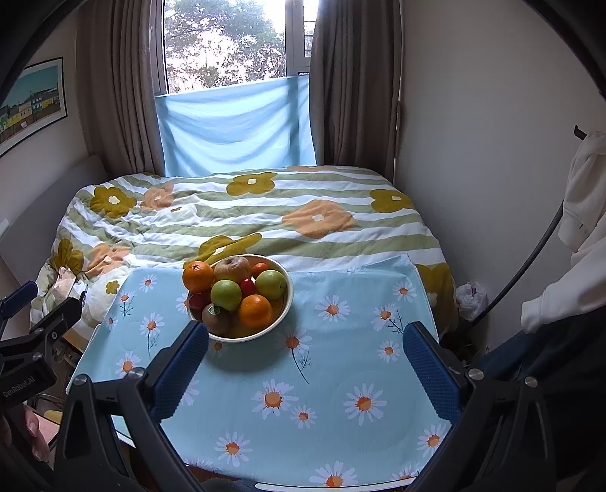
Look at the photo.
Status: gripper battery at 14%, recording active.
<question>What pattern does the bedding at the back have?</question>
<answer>It has green and white stripes with large mustard and peach flowers.</answer>
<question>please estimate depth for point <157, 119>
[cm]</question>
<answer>115.8 centimeters</answer>
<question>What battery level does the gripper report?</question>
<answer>14%</answer>
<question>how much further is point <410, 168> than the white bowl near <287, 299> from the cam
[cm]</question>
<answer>78.5 centimeters</answer>
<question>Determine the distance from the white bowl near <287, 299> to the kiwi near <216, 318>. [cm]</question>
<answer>12.8 centimeters</answer>
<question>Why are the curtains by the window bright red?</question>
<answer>They aren't red; they're greyish brown.</answer>
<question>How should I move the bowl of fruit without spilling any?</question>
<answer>Keep it level and lift it slowly.</answer>
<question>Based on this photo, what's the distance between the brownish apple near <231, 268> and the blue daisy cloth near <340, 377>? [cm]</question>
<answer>26.0 centimeters</answer>
